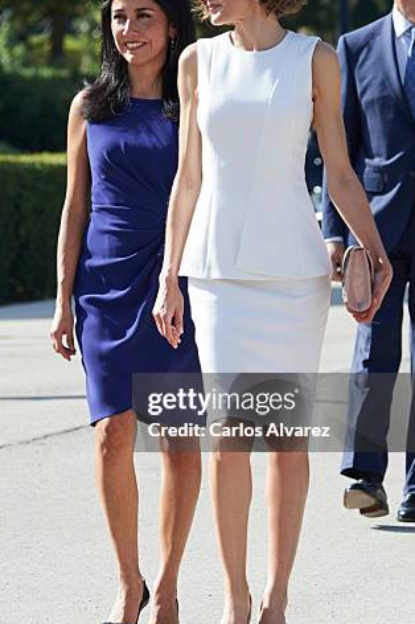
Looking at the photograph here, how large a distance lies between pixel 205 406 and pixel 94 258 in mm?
847

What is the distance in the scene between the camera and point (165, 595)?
34.1ft

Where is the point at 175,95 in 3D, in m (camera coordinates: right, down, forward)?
(-0.08, -0.57, 10.78)

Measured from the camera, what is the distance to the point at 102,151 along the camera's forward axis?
35.2ft

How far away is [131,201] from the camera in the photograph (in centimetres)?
1062

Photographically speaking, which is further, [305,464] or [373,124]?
[373,124]

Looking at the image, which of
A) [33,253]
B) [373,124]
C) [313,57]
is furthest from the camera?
[33,253]

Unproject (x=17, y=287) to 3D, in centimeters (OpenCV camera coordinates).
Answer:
(-164, -21, 3571)

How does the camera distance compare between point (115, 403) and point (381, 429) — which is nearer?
point (115, 403)

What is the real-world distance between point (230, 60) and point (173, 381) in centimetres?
92

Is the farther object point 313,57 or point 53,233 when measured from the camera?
point 53,233

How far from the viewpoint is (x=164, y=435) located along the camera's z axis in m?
10.5

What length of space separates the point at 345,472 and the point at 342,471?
0.06 feet

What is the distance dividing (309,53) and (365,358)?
4523mm

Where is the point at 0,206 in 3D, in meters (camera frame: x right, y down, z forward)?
(-1.74, -0.88, 34.68)

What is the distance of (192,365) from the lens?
10478 millimetres

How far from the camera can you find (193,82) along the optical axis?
10.0m

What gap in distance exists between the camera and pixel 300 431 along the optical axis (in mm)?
9980

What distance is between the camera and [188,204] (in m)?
10.0

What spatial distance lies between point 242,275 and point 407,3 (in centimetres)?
457

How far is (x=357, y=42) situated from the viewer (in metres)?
14.4

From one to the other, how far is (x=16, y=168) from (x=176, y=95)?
2474 cm

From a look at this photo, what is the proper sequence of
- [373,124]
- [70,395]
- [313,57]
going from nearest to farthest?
[313,57] → [373,124] → [70,395]
